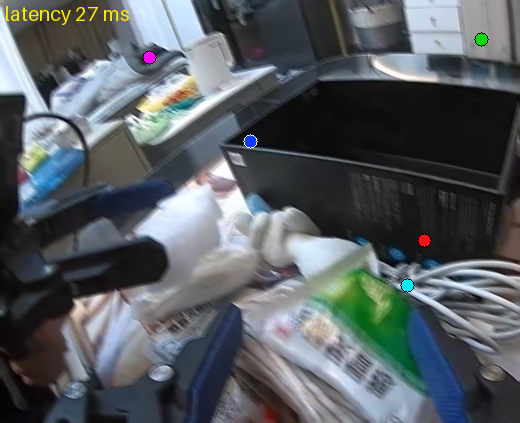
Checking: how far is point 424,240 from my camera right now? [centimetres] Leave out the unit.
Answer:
13.4
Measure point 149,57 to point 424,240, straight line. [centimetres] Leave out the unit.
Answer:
219.4
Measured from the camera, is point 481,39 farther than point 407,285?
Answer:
yes
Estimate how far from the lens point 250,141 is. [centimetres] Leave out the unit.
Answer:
22.8
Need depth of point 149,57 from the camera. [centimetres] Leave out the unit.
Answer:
186.4
